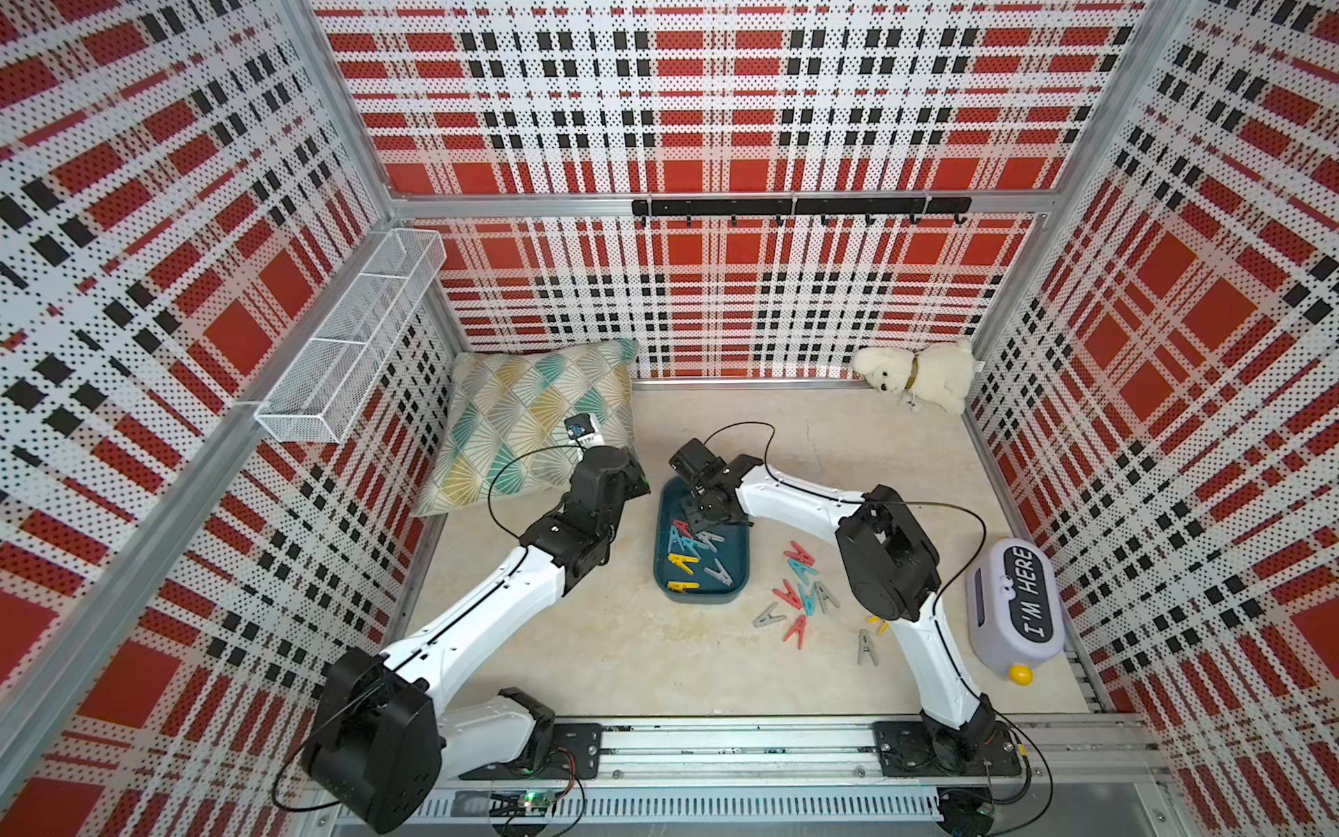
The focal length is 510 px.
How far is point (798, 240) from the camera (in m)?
1.010
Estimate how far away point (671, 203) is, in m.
0.899
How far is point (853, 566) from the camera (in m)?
0.570
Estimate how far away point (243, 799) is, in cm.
63.0
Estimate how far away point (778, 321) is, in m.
1.178
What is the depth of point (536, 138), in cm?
84.7
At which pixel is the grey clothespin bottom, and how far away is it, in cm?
(864, 643), 84.8 cm
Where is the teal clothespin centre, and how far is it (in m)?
(801, 571), 0.930 m
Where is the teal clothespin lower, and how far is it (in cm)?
(810, 603), 89.7 cm
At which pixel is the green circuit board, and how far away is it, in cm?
(531, 801), 70.6 cm
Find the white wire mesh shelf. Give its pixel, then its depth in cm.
(324, 389), 70.5 cm
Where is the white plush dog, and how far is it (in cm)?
(942, 377), 115.9 cm
